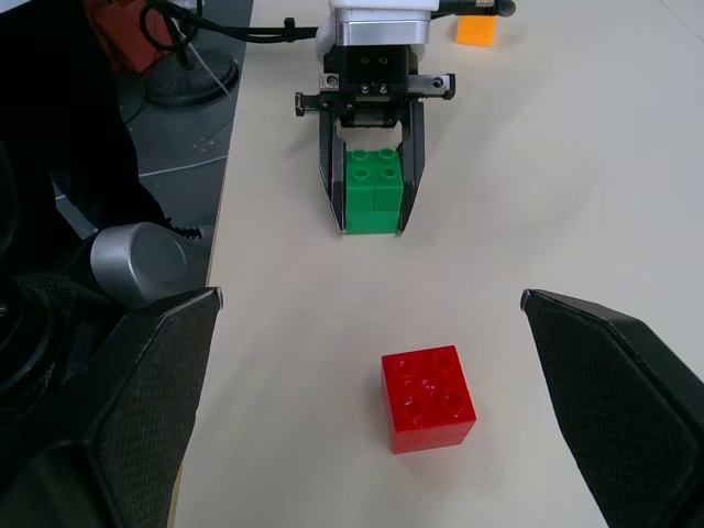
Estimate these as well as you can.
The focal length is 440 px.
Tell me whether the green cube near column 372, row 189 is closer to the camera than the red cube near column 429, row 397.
no

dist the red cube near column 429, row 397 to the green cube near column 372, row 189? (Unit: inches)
4.3

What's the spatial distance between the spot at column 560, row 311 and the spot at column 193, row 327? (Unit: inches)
2.9

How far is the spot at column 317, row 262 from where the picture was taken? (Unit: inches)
9.5

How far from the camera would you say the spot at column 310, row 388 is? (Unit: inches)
7.8

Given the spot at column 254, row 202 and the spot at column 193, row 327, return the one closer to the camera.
spot at column 193, row 327

